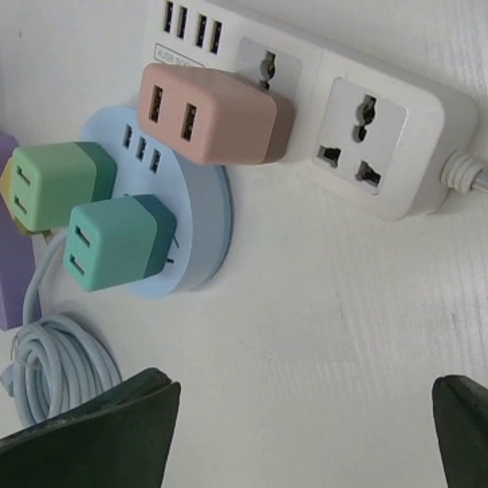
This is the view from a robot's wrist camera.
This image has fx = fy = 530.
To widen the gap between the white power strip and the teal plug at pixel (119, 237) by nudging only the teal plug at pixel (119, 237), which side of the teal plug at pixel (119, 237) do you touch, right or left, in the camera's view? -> Right
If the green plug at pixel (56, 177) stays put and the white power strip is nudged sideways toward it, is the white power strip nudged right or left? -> Left
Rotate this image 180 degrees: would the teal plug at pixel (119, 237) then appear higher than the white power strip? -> Yes
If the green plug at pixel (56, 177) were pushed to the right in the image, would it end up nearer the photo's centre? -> Yes
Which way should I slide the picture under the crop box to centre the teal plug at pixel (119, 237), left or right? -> Right
